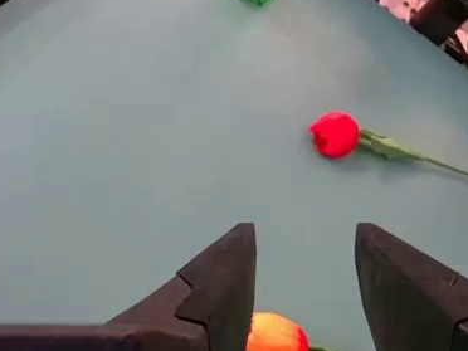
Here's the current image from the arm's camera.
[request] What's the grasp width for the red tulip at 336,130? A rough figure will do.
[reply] 5 cm.
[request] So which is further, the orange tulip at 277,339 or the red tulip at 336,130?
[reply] The red tulip.
